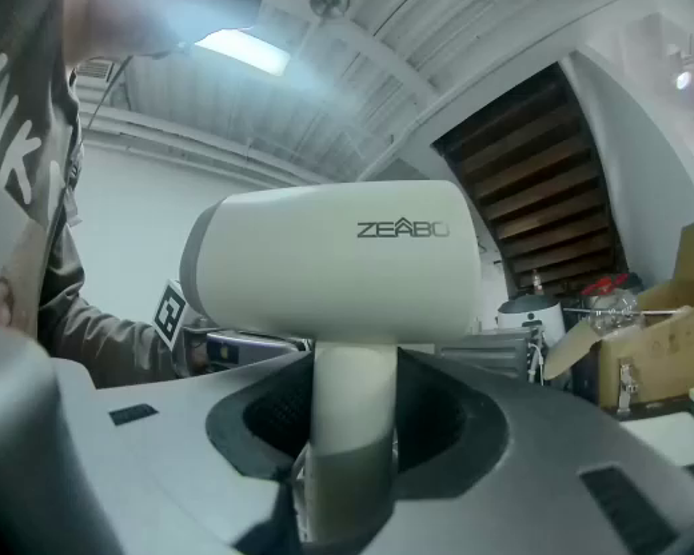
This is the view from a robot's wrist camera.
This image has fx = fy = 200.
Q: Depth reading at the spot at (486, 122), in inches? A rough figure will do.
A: 45
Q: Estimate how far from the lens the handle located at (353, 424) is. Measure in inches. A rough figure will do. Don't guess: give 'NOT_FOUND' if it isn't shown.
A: 3
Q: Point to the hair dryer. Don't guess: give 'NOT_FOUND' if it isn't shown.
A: (342, 264)
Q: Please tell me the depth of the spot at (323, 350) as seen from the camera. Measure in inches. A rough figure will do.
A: 3
